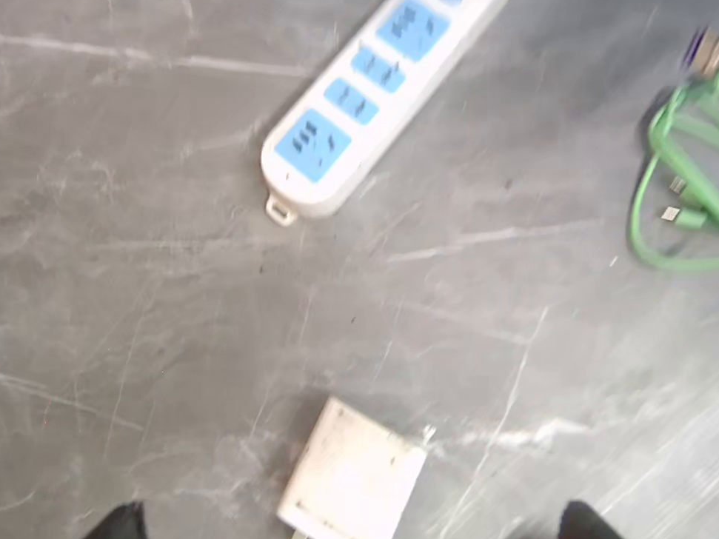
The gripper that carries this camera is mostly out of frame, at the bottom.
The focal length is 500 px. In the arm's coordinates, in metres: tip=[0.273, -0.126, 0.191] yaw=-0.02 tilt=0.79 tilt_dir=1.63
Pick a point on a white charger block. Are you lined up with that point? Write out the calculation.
White charger block: pixel (356, 471)
Going straight down, the gripper lands at: (378, 468)
Error right in the picture ≈ -0.011 m
Error up in the picture ≈ -0.001 m
Picture right, in the arm's axes = (cos(yaw), sin(yaw)) = (cos(-0.02), sin(-0.02)) = (1.000, -0.020)
Picture up, in the arm's axes = (-sin(yaw), cos(yaw)) = (0.020, 1.000)
Move = error right × picture right + error up × picture up = -0.011 × (1.000, -0.020) + (-0.001) × (0.020, 1.000) = (-0.011, -0.001) m
New position = tip + move = (0.273, -0.126) + (-0.011, -0.001) = (0.262, -0.127) m
Distance to move = √((-0.011)² + (-0.001)²) = 0.011 m
Lined up (within 0.02 m)? 0.011 < 0.02, so yes
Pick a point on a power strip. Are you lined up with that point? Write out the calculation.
Power strip: pixel (351, 114)
Going straight down, the gripper lands at: (378, 468)
Error right in the picture ≈ -0.012 m
Error up in the picture ≈ 0.175 m
Picture right, in the arm's axes = (cos(yaw), sin(yaw)) = (cos(-0.02), sin(-0.02)) = (1.000, -0.020)
Picture up, in the arm's axes = (-sin(yaw), cos(yaw)) = (0.020, 1.000)
Move = error right × picture right + error up × picture up = -0.012 × (1.000, -0.020) + 0.175 × (0.020, 1.000) = (-0.009, 0.175) m
New position = tip + move = (0.273, -0.126) + (-0.009, 0.175) = (0.264, 0.049) m
Distance to move = √((-0.009)² + 0.175²) = 0.175 m
Lined up (within 0.02 m)? 0.175 ≥ 0.02, so no
